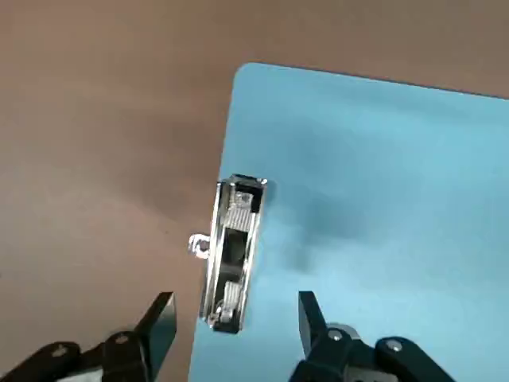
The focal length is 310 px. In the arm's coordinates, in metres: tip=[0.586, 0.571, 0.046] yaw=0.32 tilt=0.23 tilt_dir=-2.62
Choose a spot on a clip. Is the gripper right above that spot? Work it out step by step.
Clip: at (231, 253)
Where the gripper would land: (250, 280)
Offset right in the image ≈ -0.010 m
Offset up in the image ≈ 0.017 m
Image right, in the arm's axes = (cos(yaw), sin(yaw)) = (cos(0.32), sin(0.32)) = (0.949, 0.315)
Image up, in the arm's axes = (-sin(yaw), cos(yaw)) = (-0.315, 0.949)
Move = offset right × image right + offset up × image up = -0.010 × (0.949, 0.315) + 0.017 × (-0.315, 0.949) = (-0.015, 0.013) m
New position = tip + move = (0.586, 0.571) + (-0.015, 0.013) = (0.571, 0.584) m
Length of the move = √((-0.015)² + 0.013²) = 0.01985 m
Lined up (within 0.02 m)? 0.01985 < 0.02, so yes
